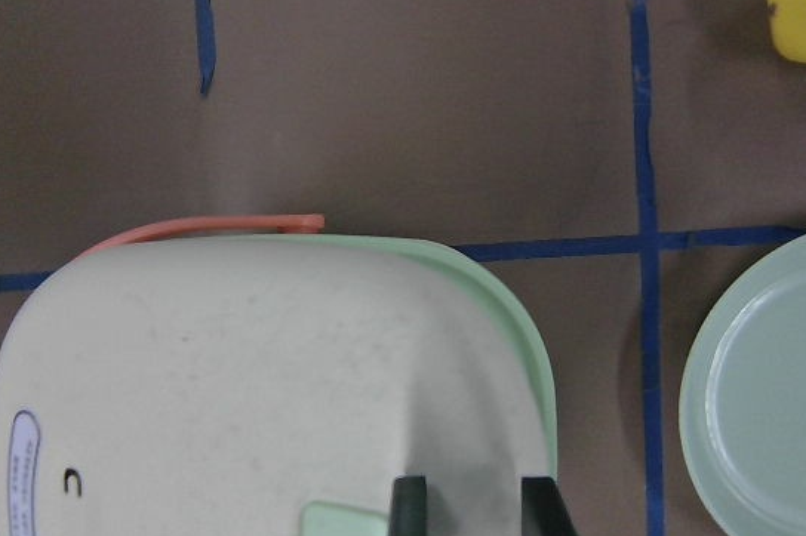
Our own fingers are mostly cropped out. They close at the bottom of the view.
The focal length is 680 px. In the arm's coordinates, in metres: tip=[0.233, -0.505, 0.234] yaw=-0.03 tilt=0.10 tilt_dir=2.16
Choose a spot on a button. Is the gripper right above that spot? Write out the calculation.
Button: at (340, 529)
Where the gripper would land: (474, 509)
Offset right in the picture ≈ -0.036 m
Offset up in the picture ≈ -0.009 m
Picture right, in the arm's axes = (cos(yaw), sin(yaw)) = (cos(-0.03), sin(-0.03)) = (1.000, -0.030)
Picture up, in the arm's axes = (-sin(yaw), cos(yaw)) = (0.030, 1.000)
Move = offset right × picture right + offset up × picture up = -0.036 × (1.000, -0.030) + (-0.009) × (0.030, 1.000) = (-0.036, -0.008) m
New position = tip + move = (0.233, -0.505) + (-0.036, -0.008) = (0.197, -0.513) m
Length of the move = √((-0.036)² + (-0.008)²) = 0.037 m
Lined up (within 0.02 m)? 0.037 ≥ 0.02, so no
